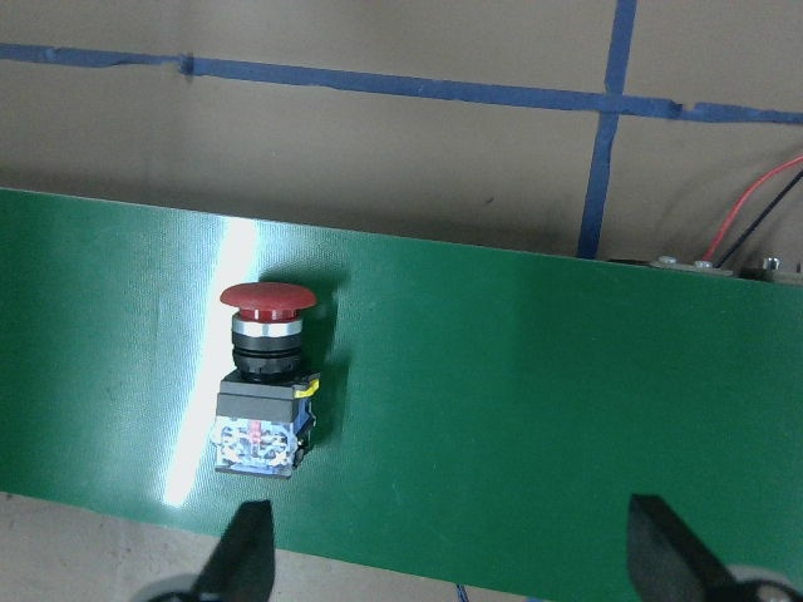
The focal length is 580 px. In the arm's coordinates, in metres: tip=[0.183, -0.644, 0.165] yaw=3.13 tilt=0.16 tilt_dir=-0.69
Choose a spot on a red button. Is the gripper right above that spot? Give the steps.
Red button: pixel (264, 301)
Where the gripper would land: (460, 429)
Gap right in the image ≈ -0.078 m
Gap up in the image ≈ 0.058 m
Image right, in the arm's axes = (cos(yaw), sin(yaw)) = (cos(3.13), sin(3.13)) = (-1.000, 0.012)
Image up, in the arm's axes = (-sin(yaw), cos(yaw)) = (-0.012, -1.000)
Move = gap right × image right + gap up × image up = -0.078 × (-1.000, 0.012) + 0.058 × (-0.012, -1.000) = (0.077, -0.059) m
New position = tip + move = (0.183, -0.644) + (0.077, -0.059) = (0.260, -0.703) m
Length of the move = √(0.077² + (-0.059)²) = 0.097 m
Lined up (within 0.02 m)? 0.097 ≥ 0.02, so no
